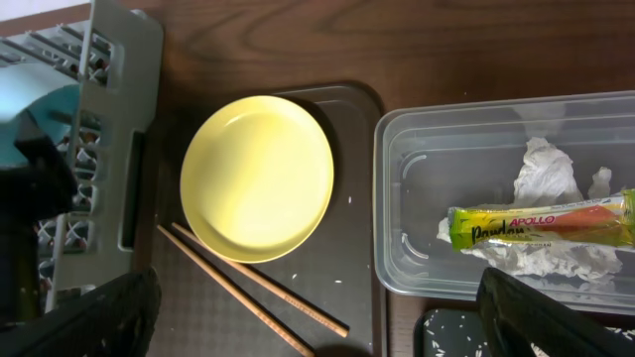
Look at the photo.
fingertips → the chopstick located at column 243, row 297	0.289 m.
hand lateral shift for the plate located at column 256, row 172	Left by 0.069 m.
